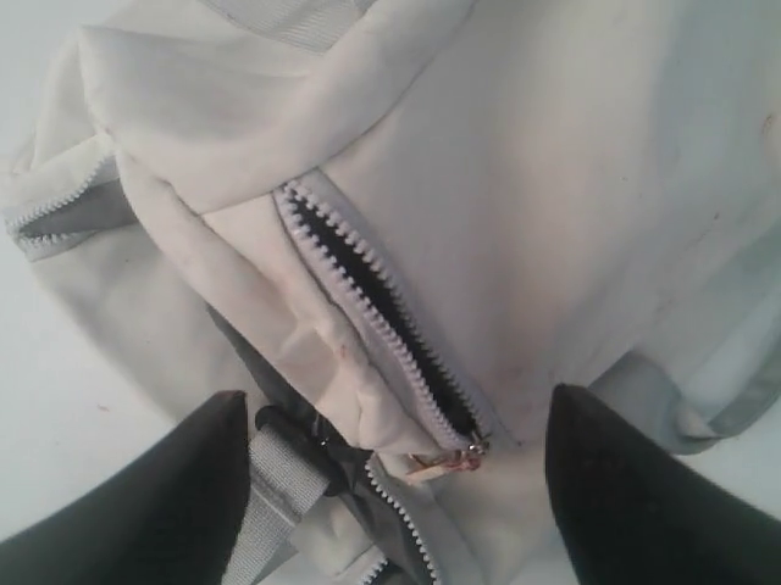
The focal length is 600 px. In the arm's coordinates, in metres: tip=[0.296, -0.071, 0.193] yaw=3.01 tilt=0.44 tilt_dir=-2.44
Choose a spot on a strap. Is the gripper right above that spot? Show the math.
Strap: at (284, 468)
Going straight down, the gripper lands at: (344, 377)
Offset right in the picture: about -0.005 m
Offset up in the picture: about -0.056 m
Picture right, in the arm's axes = (cos(yaw), sin(yaw)) = (cos(3.01), sin(3.01)) = (-0.991, 0.131)
Picture up, in the arm's axes = (-sin(yaw), cos(yaw)) = (-0.131, -0.991)
Move = offset right * picture right + offset up * picture up = -0.005 * (-0.991, 0.131) + (-0.056) * (-0.131, -0.991) = (0.012, 0.055) m
Target = tip + move = (0.296, -0.071) + (0.012, 0.055) = (0.308, -0.016) m
Distance to move = sqrt(0.012^2 + 0.055^2) = 0.056 m
Lined up (within 0.02 m)? 0.056 >= 0.02, so no
